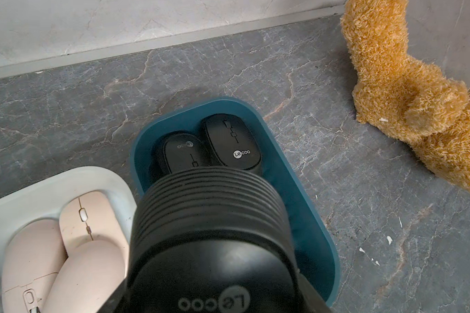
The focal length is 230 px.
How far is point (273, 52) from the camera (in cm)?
41.5
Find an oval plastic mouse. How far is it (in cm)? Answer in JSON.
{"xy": [213, 243], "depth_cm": 6.7}
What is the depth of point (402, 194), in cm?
35.3
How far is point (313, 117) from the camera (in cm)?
37.8
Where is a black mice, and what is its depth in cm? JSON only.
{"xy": [231, 141], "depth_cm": 27.2}
